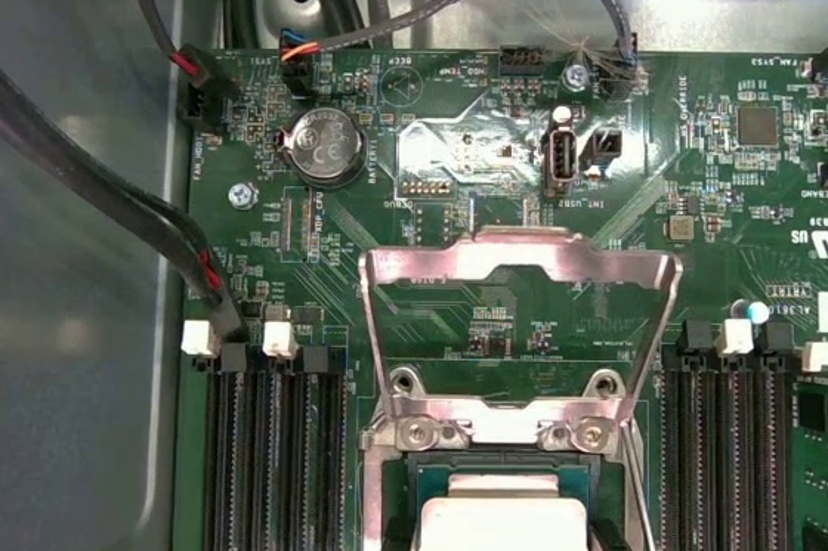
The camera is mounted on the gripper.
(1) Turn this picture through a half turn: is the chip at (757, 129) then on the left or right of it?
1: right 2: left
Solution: 2: left
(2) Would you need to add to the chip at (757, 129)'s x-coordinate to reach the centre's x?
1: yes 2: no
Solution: 2: no
